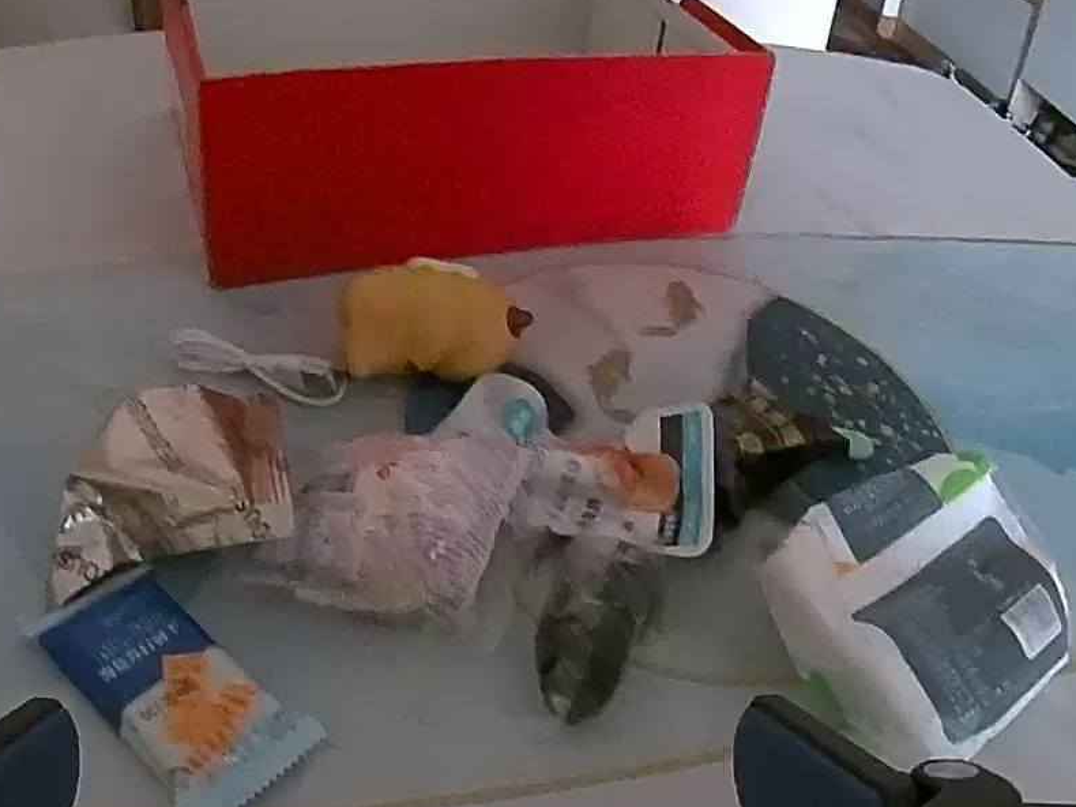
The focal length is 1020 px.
Which would hide a larger part of the camera image when carried close to the lens, the red box at (391, 93) or the yellow plush toy?
A: the yellow plush toy
B: the red box
=> B
Would the gripper need to open less wide for the red box at (391, 93) than for the yellow plush toy?
A: yes
B: no
=> B
